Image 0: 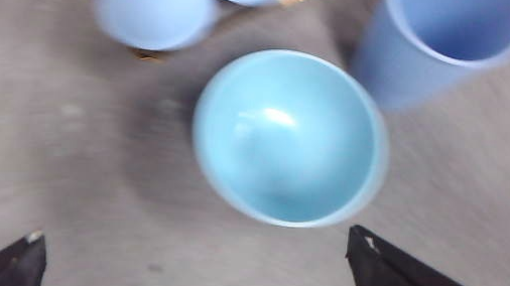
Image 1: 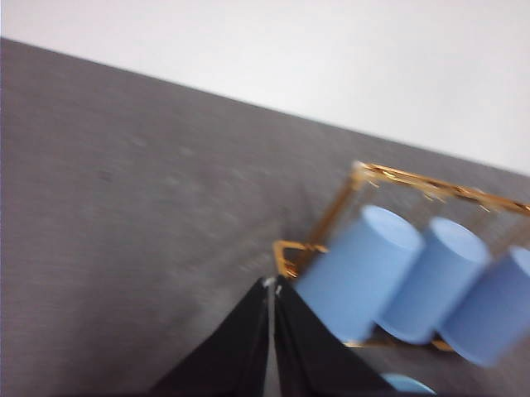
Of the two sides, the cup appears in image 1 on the right.
